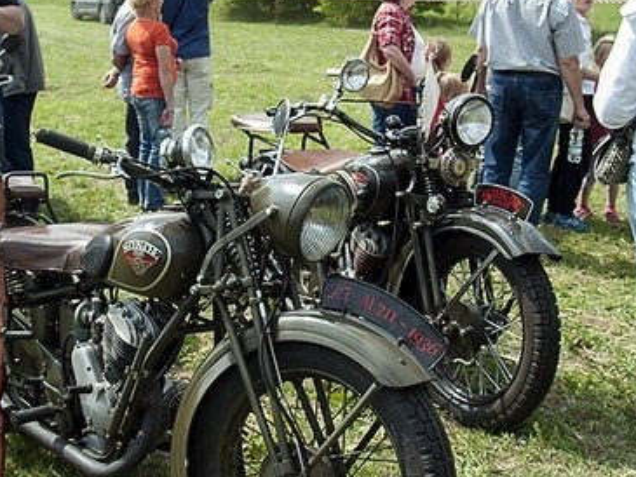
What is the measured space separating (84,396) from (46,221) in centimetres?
127

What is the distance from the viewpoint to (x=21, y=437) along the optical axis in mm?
3523

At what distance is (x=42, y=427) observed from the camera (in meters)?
3.11

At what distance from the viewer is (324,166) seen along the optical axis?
4203 mm

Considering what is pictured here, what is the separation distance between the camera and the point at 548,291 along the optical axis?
3597mm

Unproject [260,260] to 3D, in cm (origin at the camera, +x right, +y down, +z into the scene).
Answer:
(-17, 6, 253)

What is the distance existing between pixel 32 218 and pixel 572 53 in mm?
3316

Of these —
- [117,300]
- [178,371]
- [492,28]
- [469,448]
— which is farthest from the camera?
[492,28]

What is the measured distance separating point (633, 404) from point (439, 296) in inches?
39.8

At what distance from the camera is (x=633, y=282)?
5.58m

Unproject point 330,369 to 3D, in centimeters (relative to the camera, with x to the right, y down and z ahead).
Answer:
(3, 35, 237)

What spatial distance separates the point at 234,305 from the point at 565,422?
6.25 ft

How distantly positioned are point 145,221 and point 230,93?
10146mm

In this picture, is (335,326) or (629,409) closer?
(335,326)

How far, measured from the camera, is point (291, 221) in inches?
93.2

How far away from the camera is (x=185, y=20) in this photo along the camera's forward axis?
23.6ft

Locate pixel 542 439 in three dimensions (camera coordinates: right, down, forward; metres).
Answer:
(0.89, 0.81, 3.70)

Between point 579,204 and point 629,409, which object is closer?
point 629,409

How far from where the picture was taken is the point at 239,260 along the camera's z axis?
2.48 m

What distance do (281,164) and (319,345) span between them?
1.38 meters

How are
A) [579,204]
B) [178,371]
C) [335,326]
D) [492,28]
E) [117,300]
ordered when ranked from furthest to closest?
[579,204], [492,28], [178,371], [117,300], [335,326]

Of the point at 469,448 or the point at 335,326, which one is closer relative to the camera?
the point at 335,326

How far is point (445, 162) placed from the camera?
374 cm
